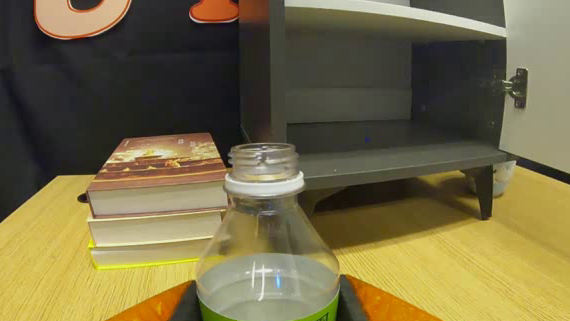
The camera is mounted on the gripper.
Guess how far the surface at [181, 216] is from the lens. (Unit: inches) 14.4
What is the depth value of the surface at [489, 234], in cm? 40.5
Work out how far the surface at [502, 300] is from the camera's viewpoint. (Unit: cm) 26.6
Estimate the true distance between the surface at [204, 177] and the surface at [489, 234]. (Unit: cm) 42.3
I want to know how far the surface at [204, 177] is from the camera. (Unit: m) 0.372
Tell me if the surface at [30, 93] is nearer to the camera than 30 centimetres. No.
